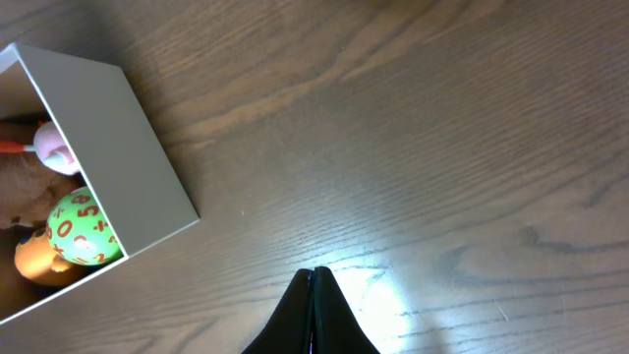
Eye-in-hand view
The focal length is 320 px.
Which is the farther of the pink toy and the green ball from the gripper's fingertips?
Answer: the pink toy
Is the brown plush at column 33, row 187 offset to the left relative to the end effector?
Answer: yes
